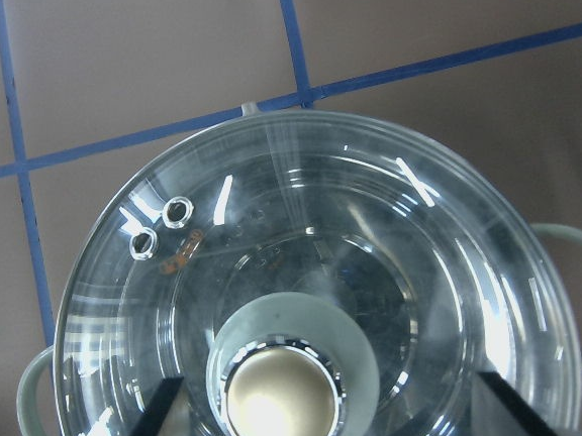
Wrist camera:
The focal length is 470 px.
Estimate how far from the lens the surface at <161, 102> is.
37.6 centimeters.
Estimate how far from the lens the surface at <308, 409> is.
15.8 centimeters.
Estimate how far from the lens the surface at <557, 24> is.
34.0 centimeters.
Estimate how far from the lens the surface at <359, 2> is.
36.0 centimeters.
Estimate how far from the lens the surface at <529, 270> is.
20.3 centimeters.
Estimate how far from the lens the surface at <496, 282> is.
21.6 centimeters.
